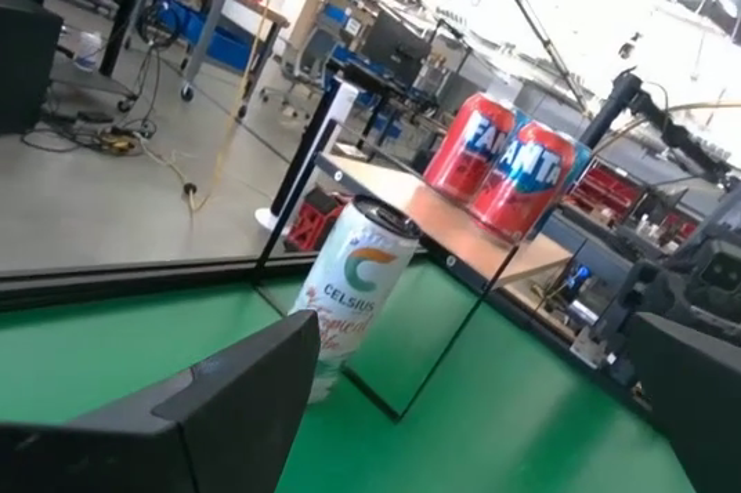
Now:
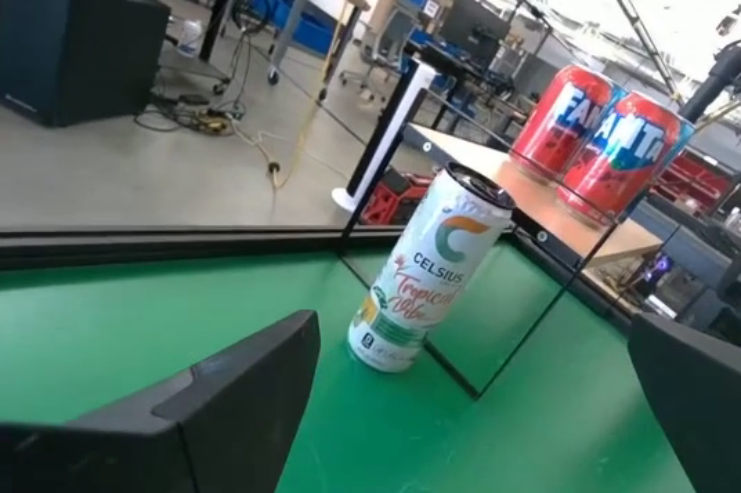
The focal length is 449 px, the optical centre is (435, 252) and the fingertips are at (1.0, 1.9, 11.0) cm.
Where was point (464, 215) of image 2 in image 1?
[371, 247]
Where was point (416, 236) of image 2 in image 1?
[326, 268]
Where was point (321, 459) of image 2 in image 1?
out of view
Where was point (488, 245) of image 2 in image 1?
[398, 272]
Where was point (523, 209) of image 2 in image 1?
[432, 235]
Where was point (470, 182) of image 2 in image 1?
[377, 214]
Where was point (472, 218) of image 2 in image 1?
[379, 249]
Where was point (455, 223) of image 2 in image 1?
[363, 254]
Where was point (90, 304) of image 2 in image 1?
out of view
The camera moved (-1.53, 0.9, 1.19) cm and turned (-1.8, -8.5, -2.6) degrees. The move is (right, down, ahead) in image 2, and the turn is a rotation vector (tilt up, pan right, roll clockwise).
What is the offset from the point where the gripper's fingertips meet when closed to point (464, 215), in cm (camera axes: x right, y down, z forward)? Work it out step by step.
Same point in image 1: (371, 247)
Lens distortion: small
Without the rotation = (371, 247) rotated by (1.8, 8.5, 2.6) degrees = (439, 232)
Shift in x = 439 - 464 = -25 px
Pixels from centre = 439 - 435 = 4 px
Depth = (focal length * move right - pixels from centre * move ahead) / shift = (449 * (-1.53) - 4 * 1.19) / (-25) = (-686.97 - 4.76) / (-25) = -691.73 / (-25) = 27.7 cm
Right of the camera = (x - centre x) * depth / focal length = (464 - 435) * 27.7 / 449 = 1.8 cm
Down from the camera = (y - centre y) * depth / focal length = (215 - 252) * 27.7 / 449 = -2.3 cm
Offset = (right, down, depth) - fingertips = (1.8, -2.3, 27.7) - (1.0, 1.9, 11.0) = (0.8, -4.2, 16.7) cm
Would closing now pinch that exact spot? no
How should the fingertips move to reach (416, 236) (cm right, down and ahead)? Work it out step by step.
Same point in image 1: (326, 268)
Lens distortion: small
Without the rotation = (326, 268) rotated by (1.8, 8.5, 2.6) degrees = (394, 250)
Shift in x = 394 - 416 = -22 px
Pixels from centre = 394 - 435 = -41 px
Depth = (focal length * move right - pixels from centre * move ahead) / shift = (449 * (-1.53) - (-41) * 1.19) / (-22) = (-686.97 - (-48.79)) / (-22) = -638.18 / (-22) = 29.0 cm
Right of the camera = (x - centre x) * depth / focal length = (416 - 435) * 29.0 / 449 = -1.2 cm
Down from the camera = (y - centre y) * depth / focal length = (236 - 252) * 29.0 / 449 = -1.0 cm
Offset = (right, down, depth) - fingertips = (-1.2, -1.0, 29.0) - (1.0, 1.9, 11.0) = (-2.2, -2.9, 18.0) cm
Would closing now pinch that exact spot? no
